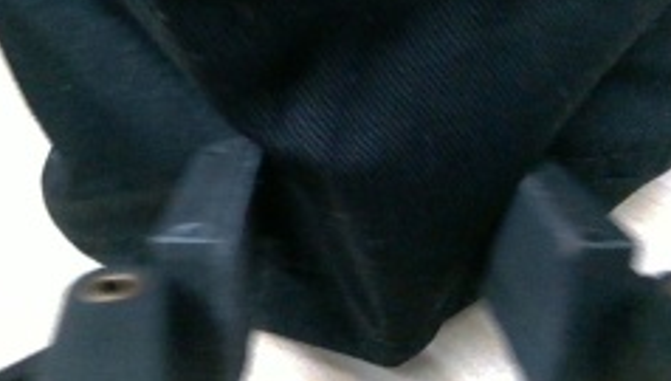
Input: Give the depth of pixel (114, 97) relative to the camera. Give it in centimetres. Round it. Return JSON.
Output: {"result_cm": 8}
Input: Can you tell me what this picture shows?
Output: It shows a close-up of a dark, folded piece of fabric on a pale surface, with two blurry black gripper fingers in the foreground.
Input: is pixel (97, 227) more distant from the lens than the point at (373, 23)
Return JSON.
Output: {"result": true}
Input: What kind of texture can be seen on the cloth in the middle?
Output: Fine diagonal ribbing
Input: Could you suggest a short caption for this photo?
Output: Dark fabric between gripper fingers
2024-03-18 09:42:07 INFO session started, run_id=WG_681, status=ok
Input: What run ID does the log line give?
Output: The run ID in the log line is WG_681.
